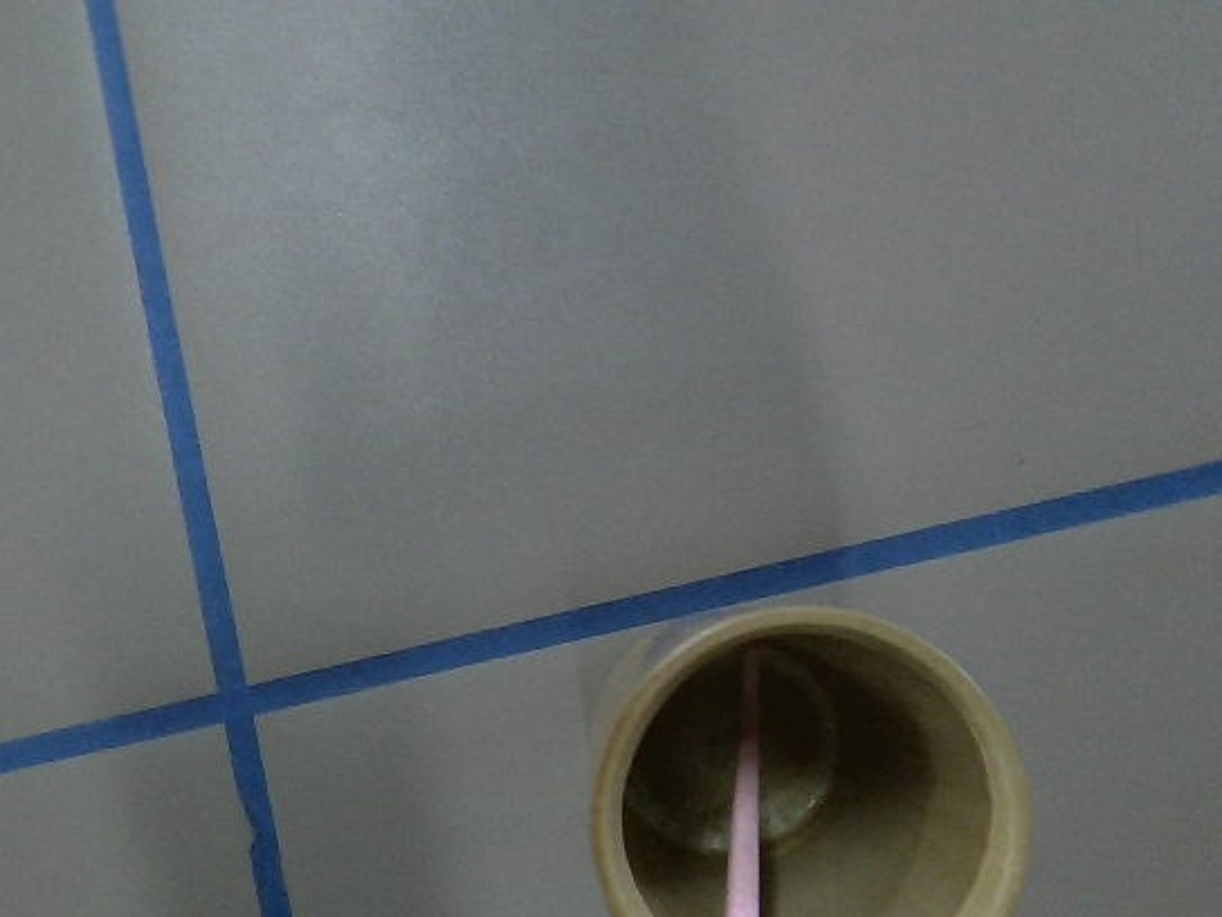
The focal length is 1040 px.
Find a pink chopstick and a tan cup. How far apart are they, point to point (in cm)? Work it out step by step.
Pink chopstick: pixel (746, 900), depth ~ 21.2 cm
Tan cup: pixel (908, 866), depth ~ 22.9 cm
Offset in the image plane ~ 4.0 cm
Depth offset = 22.9 - 21.2 = 1.7 cm
Distance = sqrt(offset in the image plane**2 + depth offset**2) = sqrt(4.0**2 + 1.7**2) = 4.3 cm
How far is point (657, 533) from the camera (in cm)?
33.0
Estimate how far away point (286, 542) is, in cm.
33.9
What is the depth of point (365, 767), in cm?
33.2
